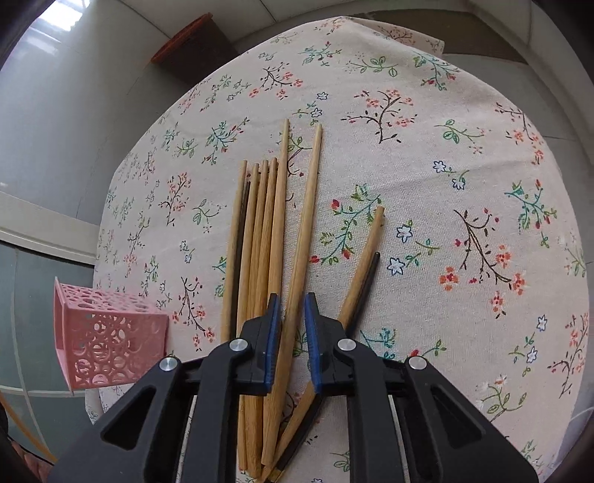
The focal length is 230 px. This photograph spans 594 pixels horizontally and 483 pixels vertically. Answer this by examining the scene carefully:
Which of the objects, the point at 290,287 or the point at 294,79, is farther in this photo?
the point at 294,79

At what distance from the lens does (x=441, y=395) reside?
0.050 meters

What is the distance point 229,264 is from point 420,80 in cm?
20.0

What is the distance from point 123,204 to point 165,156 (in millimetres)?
124

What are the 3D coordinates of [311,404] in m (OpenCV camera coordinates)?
(0.011, 0.090, 0.107)

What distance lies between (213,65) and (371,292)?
2.682 feet

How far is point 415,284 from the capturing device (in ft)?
0.337

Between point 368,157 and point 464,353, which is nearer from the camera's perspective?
point 464,353

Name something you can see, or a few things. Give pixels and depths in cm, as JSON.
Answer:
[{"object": "basket", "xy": [108, 338], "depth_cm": 12.0}]

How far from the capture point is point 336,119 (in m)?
0.144

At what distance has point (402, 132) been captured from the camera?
0.121 meters

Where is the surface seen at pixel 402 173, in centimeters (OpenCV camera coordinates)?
(6.3, -4.2, 11.7)

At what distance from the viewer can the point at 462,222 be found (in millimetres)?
97

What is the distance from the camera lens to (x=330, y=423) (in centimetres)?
10.3

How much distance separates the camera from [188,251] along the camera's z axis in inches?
7.06

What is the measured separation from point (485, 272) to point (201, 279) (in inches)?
7.41

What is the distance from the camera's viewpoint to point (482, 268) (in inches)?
3.43
